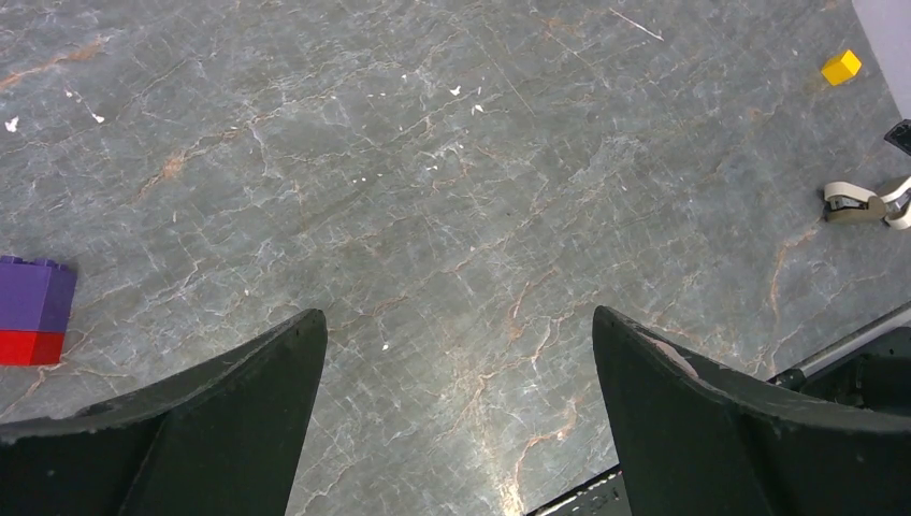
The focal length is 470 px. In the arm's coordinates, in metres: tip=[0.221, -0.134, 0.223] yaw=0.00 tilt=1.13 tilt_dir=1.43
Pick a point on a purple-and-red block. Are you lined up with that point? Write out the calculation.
Purple-and-red block: at (32, 312)
Where the gripper would land if lowered straight down: (378, 346)
Gap right in the image ≈ -0.201 m
Gap up in the image ≈ 0.016 m
Image right, in the arm's axes = (cos(yaw), sin(yaw)) = (cos(0.00), sin(0.00)) = (1.000, 0.000)
Image up, in the arm's axes = (-sin(yaw), cos(yaw)) = (0.000, 1.000)
Move = gap right × image right + gap up × image up = -0.201 × (1.000, 0.000) + 0.016 × (0.000, 1.000) = (-0.201, 0.016) m
New position = tip + move = (0.221, -0.134) + (-0.201, 0.016) = (0.020, -0.118) m
Length of the move = √((-0.201)² + 0.016²) = 0.202 m
Lined up (within 0.02 m)? 0.202 ≥ 0.02, so no
